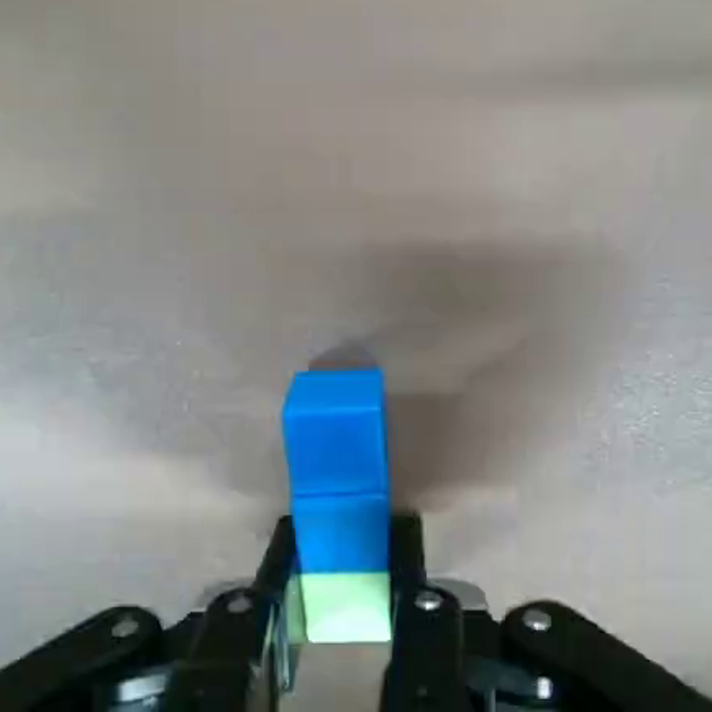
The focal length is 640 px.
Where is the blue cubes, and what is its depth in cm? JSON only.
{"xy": [338, 451], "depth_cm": 12.2}
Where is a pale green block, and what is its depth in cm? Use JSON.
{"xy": [348, 606], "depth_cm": 13.2}
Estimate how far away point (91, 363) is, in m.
0.149
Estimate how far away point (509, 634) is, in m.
0.104
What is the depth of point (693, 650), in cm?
15.5
